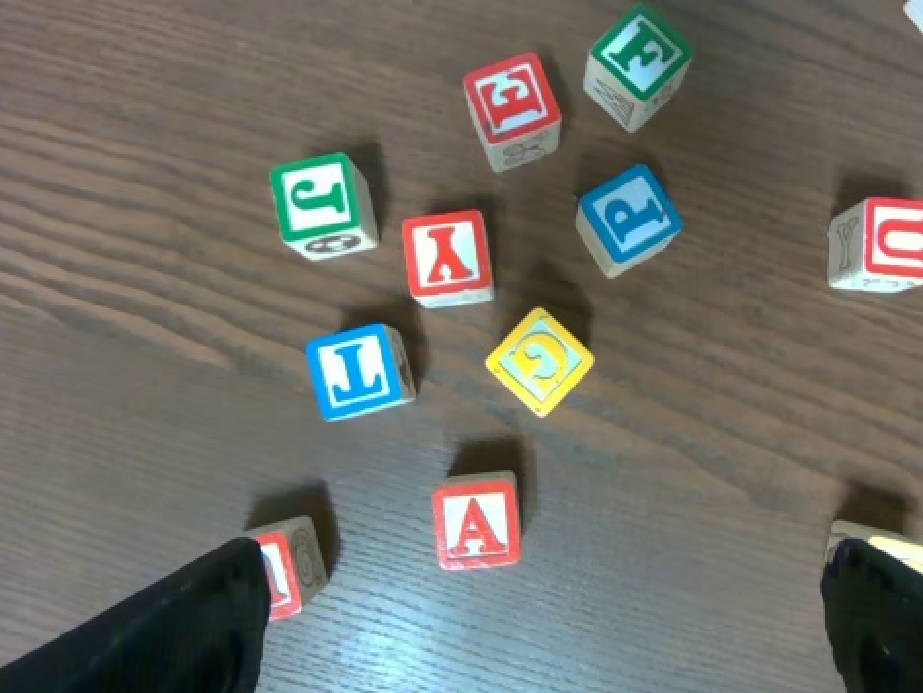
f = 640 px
- In a horizontally flipped, selfie-style version of this photo, is the cube seen at (629, 223) on the right or left?
- left
- Treated as a south-up map, would the cube seen at (629, 223) lie to the south of the block seen at (539, 362)?
- yes
